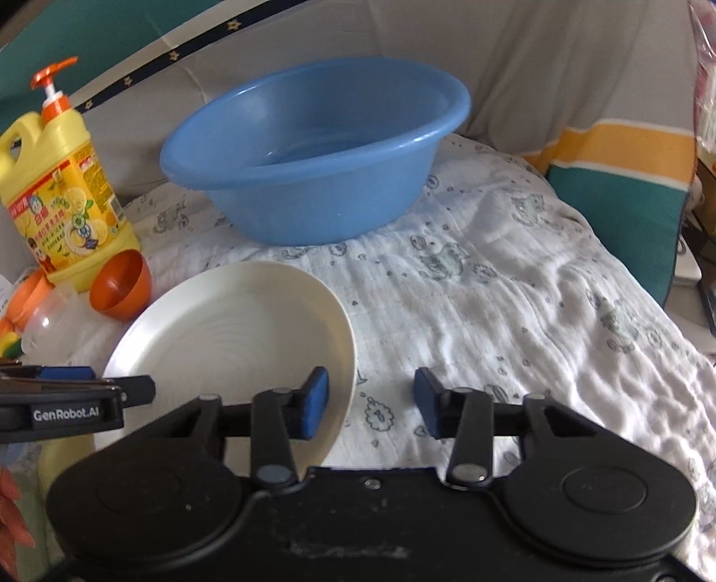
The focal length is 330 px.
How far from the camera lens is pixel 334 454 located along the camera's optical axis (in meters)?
0.14

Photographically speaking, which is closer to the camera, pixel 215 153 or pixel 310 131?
pixel 215 153

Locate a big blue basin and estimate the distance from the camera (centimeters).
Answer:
(313,148), 37.3 centimeters

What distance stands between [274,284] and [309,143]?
0.770 feet

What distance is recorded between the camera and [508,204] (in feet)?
0.86

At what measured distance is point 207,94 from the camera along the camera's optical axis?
1.101 ft

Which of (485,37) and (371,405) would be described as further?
(485,37)

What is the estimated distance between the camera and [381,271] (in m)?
0.23

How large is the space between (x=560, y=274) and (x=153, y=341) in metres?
0.30

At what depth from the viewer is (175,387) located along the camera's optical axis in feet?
0.62

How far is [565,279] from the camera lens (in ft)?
0.66

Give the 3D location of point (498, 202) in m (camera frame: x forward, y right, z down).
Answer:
(0.264, 0.110, -0.081)

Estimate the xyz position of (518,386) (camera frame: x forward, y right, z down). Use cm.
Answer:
(15.8, 7.8, 4.7)

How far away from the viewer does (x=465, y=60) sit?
1.035ft

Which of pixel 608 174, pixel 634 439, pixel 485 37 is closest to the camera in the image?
pixel 634 439

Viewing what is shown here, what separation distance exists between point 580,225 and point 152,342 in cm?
37.0

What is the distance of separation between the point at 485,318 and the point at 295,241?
15.3 cm

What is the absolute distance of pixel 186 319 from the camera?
230mm
